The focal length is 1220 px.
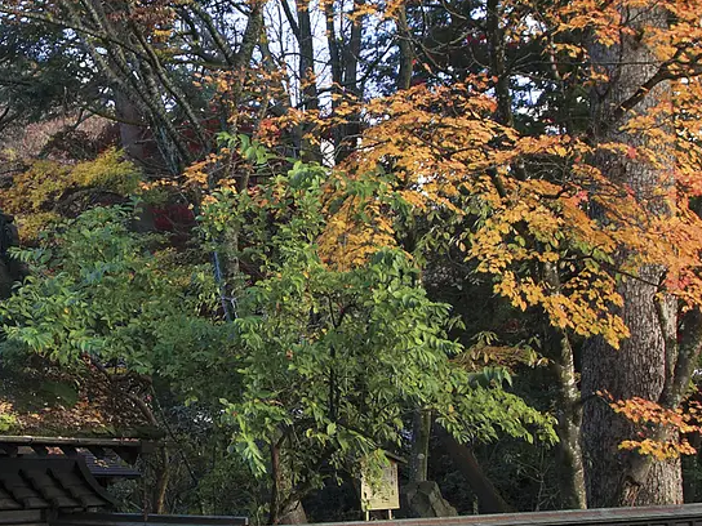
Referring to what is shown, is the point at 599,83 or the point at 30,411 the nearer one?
the point at 30,411

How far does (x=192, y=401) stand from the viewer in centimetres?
1259

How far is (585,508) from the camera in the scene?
52.5 ft

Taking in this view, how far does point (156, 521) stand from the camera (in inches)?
459

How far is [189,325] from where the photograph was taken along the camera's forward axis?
39.8ft

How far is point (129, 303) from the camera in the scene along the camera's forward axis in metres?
12.9

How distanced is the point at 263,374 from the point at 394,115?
402cm

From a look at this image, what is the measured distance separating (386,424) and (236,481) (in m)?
3.53

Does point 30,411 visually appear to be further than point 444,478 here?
No

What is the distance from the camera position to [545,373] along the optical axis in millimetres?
20245

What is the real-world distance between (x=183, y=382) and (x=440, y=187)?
355 centimetres

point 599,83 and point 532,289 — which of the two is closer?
point 532,289

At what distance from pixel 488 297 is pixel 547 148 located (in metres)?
5.87

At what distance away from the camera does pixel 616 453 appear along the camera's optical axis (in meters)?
16.7

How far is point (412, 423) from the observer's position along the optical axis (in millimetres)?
15859

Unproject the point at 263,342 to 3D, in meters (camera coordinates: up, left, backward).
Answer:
(-0.74, 0.84, -11.54)

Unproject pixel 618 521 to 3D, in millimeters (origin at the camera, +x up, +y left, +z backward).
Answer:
(-2939, -2985, -14805)

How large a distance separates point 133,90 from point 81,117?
6441mm

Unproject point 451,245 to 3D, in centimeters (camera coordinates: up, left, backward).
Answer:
(23, -121, -1573)

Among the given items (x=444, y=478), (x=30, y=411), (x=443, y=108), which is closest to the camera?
(x=30, y=411)

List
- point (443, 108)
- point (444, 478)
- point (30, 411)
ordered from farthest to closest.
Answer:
point (444, 478) > point (443, 108) > point (30, 411)

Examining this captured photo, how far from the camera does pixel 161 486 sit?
566 inches

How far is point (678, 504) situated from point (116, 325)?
7.68 metres
